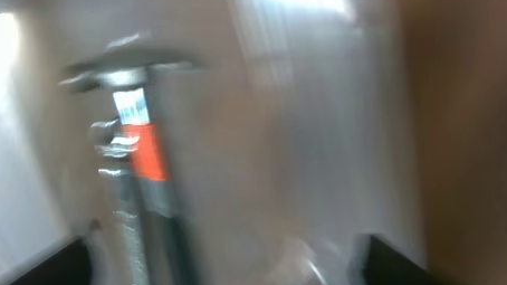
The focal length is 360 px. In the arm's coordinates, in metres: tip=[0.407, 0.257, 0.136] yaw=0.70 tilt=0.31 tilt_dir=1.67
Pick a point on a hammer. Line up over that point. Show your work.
Hammer: at (120, 70)
Spot straight below the gripper: (185, 143)
Gap right in the picture ≈ -0.040 m
Gap up in the picture ≈ 0.048 m
Picture right, in the arm's axes = (cos(yaw), sin(yaw)) = (cos(0.70), sin(0.70)) = (0.765, 0.644)
Picture up, in the arm's axes = (-sin(yaw), cos(yaw)) = (-0.644, 0.765)
Move = gap right × picture right + gap up × picture up = -0.040 × (0.765, 0.644) + 0.048 × (-0.644, 0.765) = (-0.062, 0.011) m
New position = tip + move = (0.407, 0.257) + (-0.062, 0.011) = (0.345, 0.268) m
Distance to move = √((-0.062)² + 0.011²) = 0.063 m
Already lined up (within 0.02 m)? 0.063 ≥ 0.02, so no
